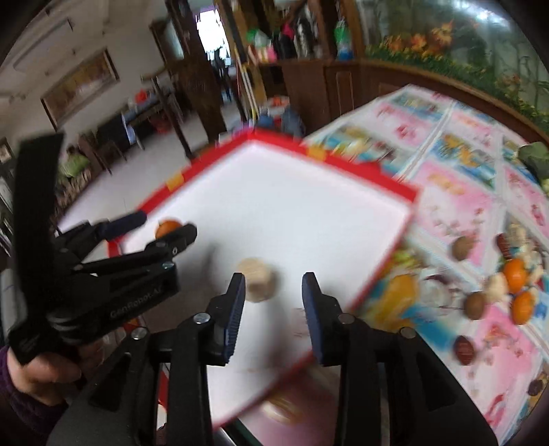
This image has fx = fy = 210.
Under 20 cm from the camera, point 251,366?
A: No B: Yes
B
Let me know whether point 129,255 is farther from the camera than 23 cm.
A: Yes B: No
B
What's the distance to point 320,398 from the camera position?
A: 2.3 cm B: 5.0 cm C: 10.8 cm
C
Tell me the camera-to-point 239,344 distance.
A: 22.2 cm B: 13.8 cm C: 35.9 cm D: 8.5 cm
B
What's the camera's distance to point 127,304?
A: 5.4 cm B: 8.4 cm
B
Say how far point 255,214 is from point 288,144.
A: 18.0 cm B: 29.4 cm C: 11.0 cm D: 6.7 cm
C
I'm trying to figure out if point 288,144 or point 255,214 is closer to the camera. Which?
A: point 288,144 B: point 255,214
B
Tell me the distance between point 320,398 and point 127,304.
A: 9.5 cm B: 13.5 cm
B
